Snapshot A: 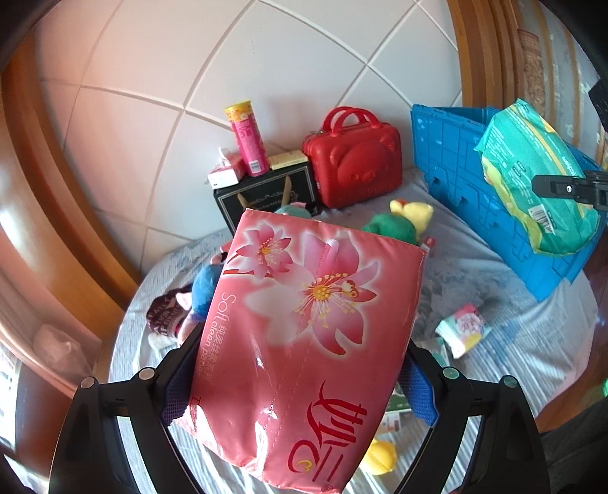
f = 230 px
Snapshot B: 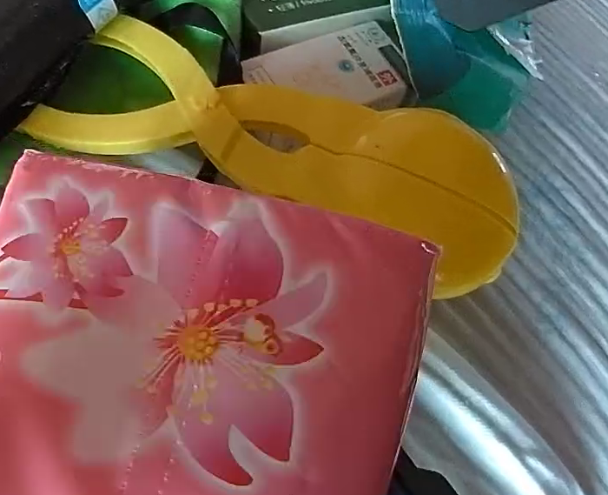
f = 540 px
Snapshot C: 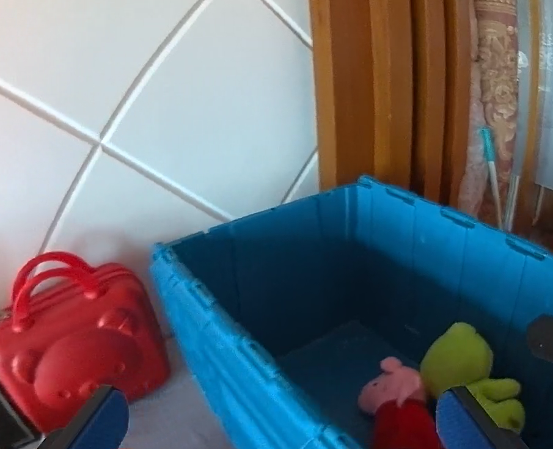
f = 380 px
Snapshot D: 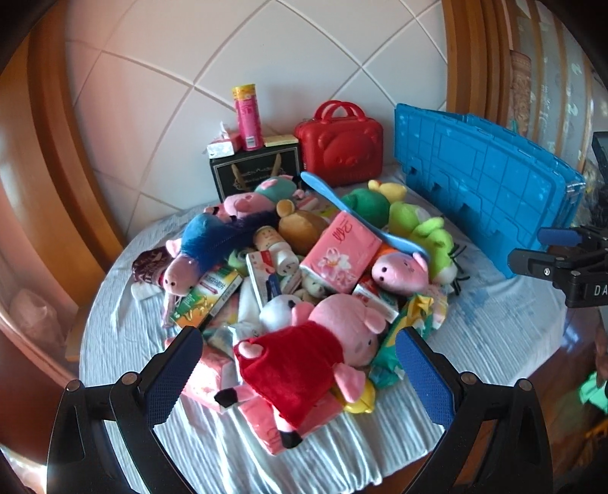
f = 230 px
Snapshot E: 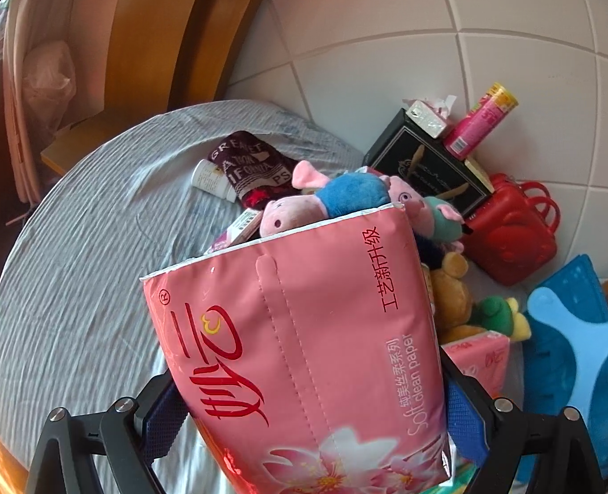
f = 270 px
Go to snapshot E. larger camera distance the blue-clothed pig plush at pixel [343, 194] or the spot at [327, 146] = the spot at [327, 146]
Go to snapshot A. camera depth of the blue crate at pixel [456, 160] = 43.0 centimeters
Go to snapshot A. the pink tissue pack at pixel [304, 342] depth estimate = 7.9 centimeters
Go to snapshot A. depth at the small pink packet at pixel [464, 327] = 32.0 centimeters
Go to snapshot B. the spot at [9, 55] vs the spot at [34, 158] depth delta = 3.6 centimeters
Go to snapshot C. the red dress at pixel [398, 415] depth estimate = 44.9 centimeters
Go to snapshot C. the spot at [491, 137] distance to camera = 102.8 centimeters
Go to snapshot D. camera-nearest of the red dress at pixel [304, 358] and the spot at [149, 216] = the red dress at pixel [304, 358]
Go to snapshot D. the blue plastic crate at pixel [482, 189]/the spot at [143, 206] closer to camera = the blue plastic crate at pixel [482, 189]
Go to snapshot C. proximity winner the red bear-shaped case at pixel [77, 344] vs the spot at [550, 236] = the red bear-shaped case at pixel [77, 344]
